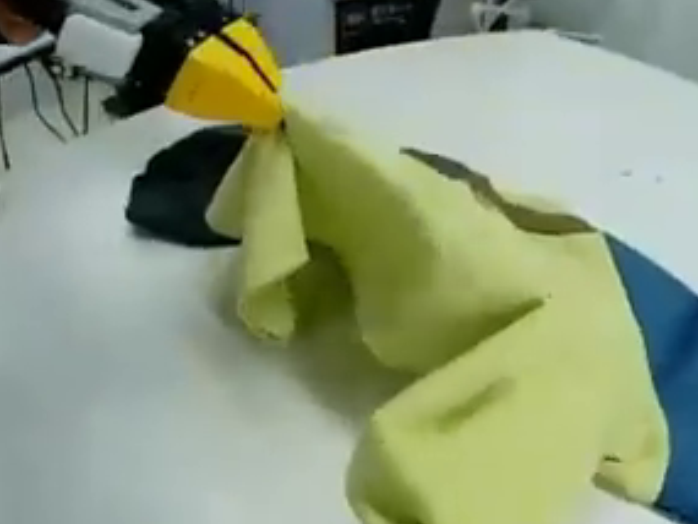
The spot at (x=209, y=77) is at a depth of 18.2 cm.
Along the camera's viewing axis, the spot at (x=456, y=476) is 12.7 cm out.
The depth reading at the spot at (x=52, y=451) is 21.3 cm.
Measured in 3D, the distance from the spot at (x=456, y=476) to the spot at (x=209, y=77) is 16.0 cm.
